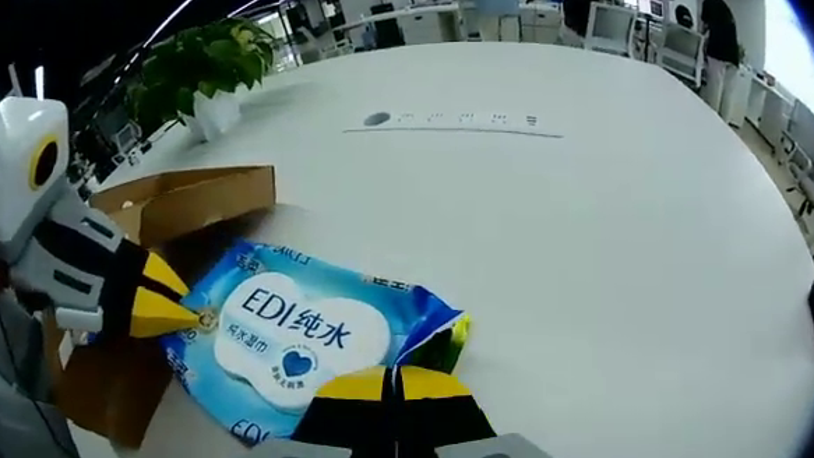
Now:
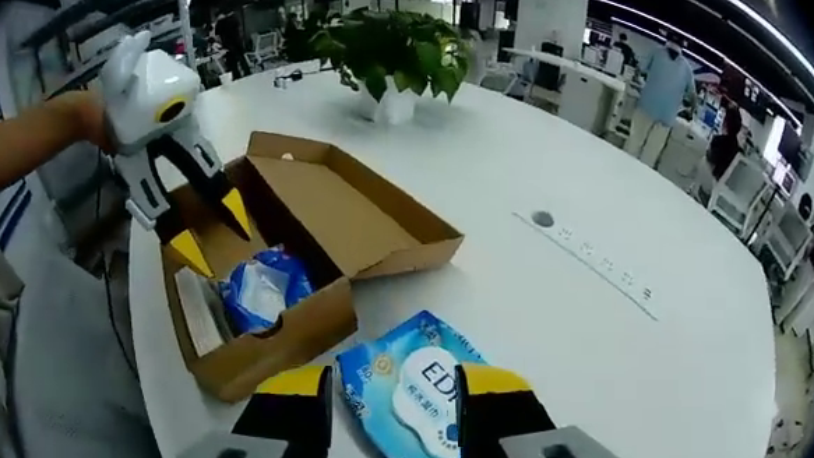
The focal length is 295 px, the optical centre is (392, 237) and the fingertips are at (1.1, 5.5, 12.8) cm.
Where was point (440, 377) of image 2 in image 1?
[264, 302]
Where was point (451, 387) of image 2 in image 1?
[281, 309]
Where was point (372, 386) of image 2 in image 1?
[196, 345]
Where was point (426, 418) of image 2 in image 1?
[254, 357]
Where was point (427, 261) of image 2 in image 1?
[240, 208]
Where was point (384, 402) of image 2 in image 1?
[211, 359]
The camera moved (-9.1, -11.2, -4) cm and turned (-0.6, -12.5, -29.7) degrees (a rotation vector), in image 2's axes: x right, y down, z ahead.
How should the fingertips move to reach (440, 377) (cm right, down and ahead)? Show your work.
Same point in image 1: (264, 302)
Lens distortion: too large to triangulate
Depth ≈ 22.0 cm
Right of the camera ≈ 4.0 cm
Down from the camera ≈ 11.5 cm
From the fingertips = (right, down, depth) − fingertips = (4.0, 11.5, 22.0) − (1.1, 5.5, 12.8) = (2.9, 6.0, 9.2) cm
Between the fingers? no
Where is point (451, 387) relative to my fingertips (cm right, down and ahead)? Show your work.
Same point in image 1: (281, 309)
Lens distortion: too large to triangulate
Depth ≈ 21.3 cm
Right of the camera ≈ 4.8 cm
Down from the camera ≈ 12.1 cm
From the fingertips = (right, down, depth) − fingertips = (4.8, 12.1, 21.3) − (1.1, 5.5, 12.8) = (3.7, 6.6, 8.5) cm
Between the fingers? no
